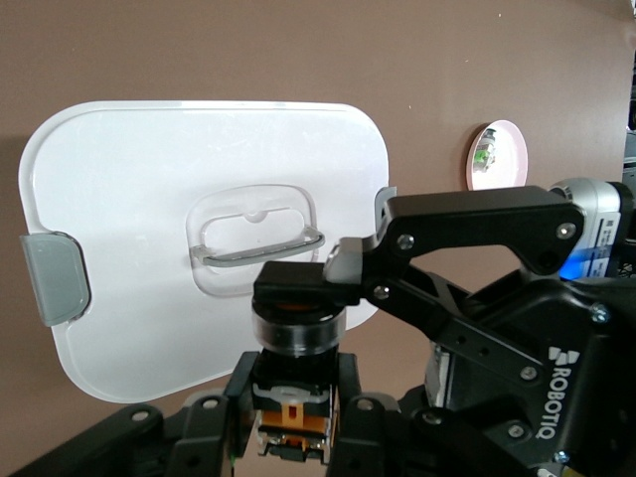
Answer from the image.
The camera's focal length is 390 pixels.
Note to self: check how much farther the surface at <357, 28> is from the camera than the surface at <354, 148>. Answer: It's 16.0 centimetres farther away.
